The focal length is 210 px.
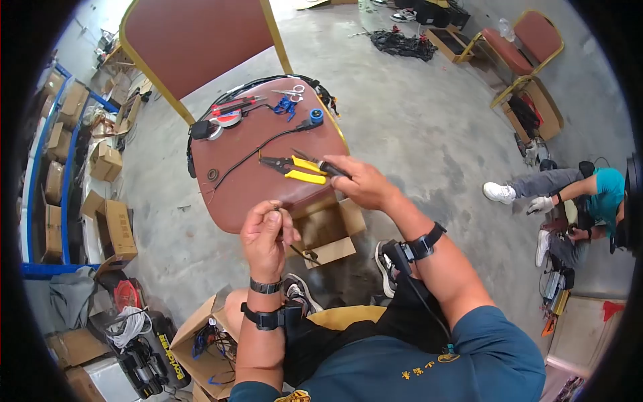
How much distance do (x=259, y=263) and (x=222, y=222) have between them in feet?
0.77

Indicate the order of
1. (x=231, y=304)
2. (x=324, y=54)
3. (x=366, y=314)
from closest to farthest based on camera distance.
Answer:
1. (x=231, y=304)
2. (x=366, y=314)
3. (x=324, y=54)

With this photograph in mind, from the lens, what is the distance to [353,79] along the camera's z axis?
100.2 centimetres

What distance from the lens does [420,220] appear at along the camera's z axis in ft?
1.05

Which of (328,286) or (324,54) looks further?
(324,54)

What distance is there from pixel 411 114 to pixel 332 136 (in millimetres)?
717

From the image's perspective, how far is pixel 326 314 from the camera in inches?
23.12

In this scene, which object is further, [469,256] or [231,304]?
[469,256]

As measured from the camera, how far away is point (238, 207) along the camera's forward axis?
0.46m

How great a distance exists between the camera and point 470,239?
85.2 centimetres

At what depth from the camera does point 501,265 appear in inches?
32.41

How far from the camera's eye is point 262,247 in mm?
292

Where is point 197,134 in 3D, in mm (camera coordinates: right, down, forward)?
(-346, -188, 447)

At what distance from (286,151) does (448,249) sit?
0.40m

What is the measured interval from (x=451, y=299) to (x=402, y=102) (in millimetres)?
1021

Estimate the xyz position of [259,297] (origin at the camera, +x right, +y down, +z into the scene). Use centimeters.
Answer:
(-11.2, 15.6, 30.8)

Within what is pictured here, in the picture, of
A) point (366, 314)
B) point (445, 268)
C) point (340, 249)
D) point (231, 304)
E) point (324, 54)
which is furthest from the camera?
point (324, 54)

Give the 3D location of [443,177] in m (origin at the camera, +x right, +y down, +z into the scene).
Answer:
(0.589, -0.136, 0.915)

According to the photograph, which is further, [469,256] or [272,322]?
[469,256]

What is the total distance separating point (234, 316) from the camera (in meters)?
0.36

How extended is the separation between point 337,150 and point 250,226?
0.28 m

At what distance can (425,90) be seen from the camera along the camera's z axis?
989 millimetres

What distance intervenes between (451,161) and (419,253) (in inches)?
33.26
